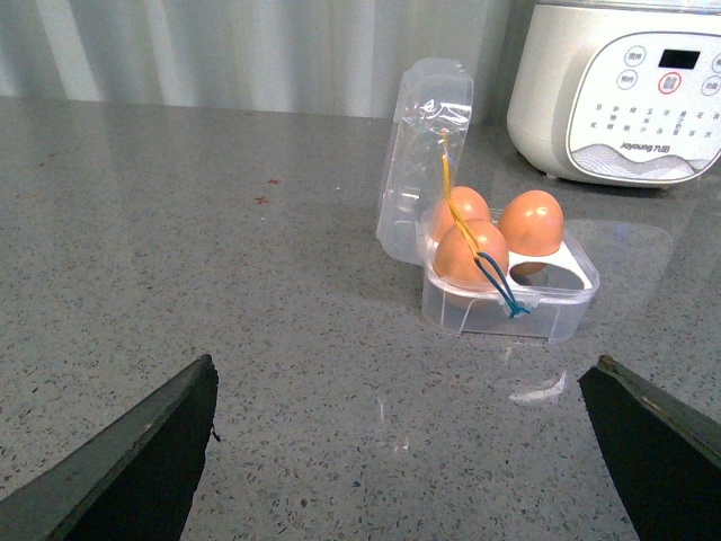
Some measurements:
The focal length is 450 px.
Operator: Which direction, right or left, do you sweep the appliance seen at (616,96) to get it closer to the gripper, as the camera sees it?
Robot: left
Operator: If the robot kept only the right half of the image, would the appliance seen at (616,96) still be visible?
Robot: yes
